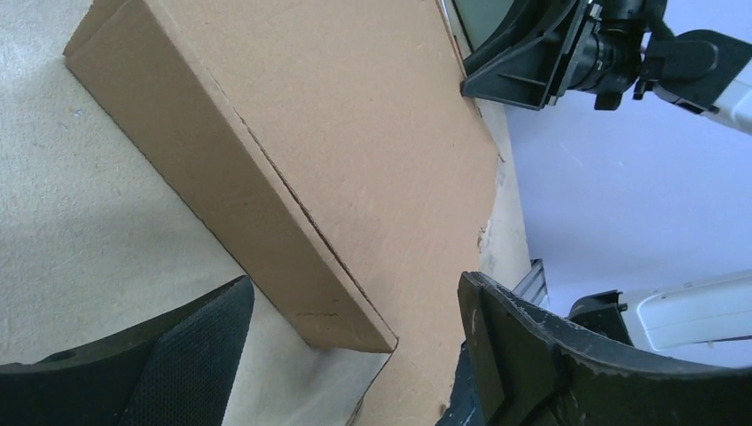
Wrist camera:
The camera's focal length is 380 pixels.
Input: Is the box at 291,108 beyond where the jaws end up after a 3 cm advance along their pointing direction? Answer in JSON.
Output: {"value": true}
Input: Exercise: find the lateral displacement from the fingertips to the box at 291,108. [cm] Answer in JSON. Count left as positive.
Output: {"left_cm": 2.9}
